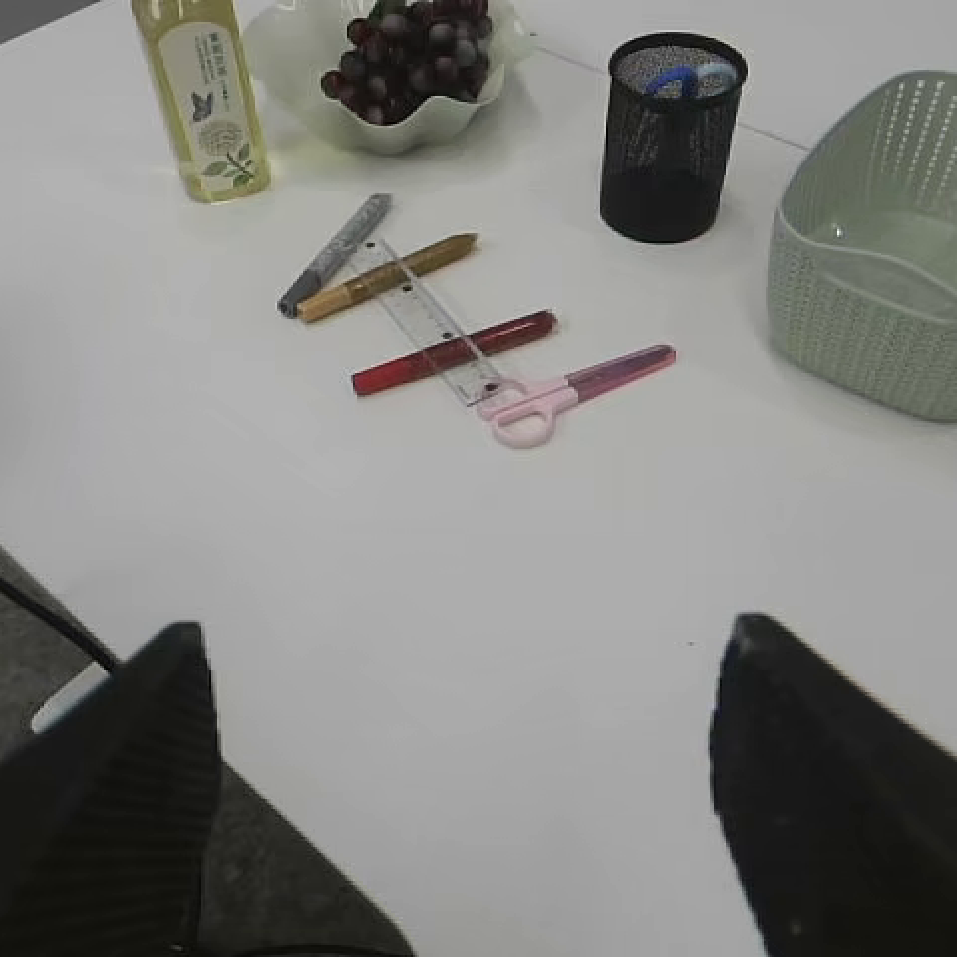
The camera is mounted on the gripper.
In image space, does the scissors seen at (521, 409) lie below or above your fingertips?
Above

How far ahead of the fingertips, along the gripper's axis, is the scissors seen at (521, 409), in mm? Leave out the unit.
401

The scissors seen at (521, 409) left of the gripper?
No

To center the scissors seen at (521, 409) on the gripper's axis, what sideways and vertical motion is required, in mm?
right: 41, down: 136

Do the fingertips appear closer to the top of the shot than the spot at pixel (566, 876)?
Yes

